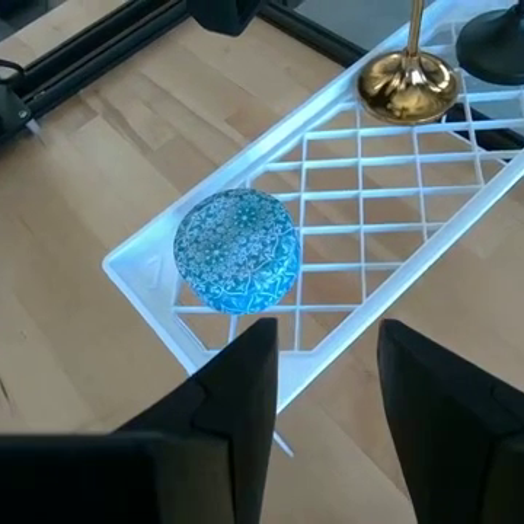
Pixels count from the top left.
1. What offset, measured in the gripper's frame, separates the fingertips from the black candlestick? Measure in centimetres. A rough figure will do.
right 13; up 8; forward 24
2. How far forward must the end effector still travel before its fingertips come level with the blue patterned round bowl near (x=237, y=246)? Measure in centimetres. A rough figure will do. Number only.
12
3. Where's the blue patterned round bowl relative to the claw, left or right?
left
